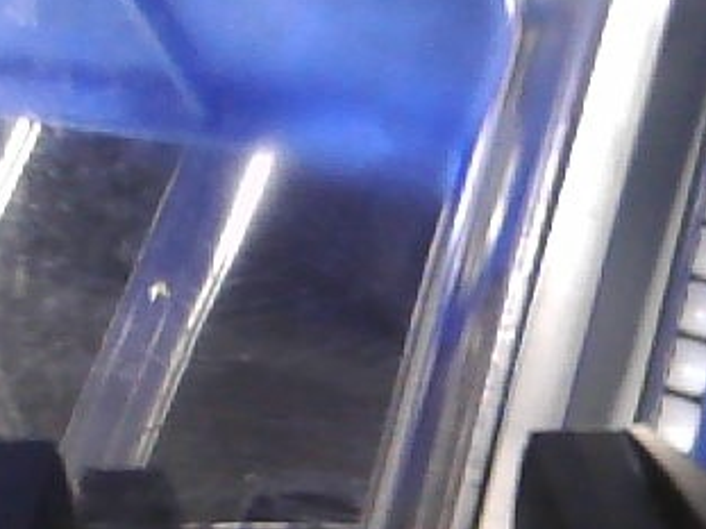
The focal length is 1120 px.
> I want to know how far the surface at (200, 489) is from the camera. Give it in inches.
9.0 in
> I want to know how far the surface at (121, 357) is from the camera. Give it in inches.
9.4 in
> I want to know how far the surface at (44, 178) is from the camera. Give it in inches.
10.0 in
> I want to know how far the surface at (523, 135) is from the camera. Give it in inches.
6.7 in
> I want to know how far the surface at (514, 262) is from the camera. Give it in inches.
6.5 in
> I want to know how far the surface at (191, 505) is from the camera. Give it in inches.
9.0 in
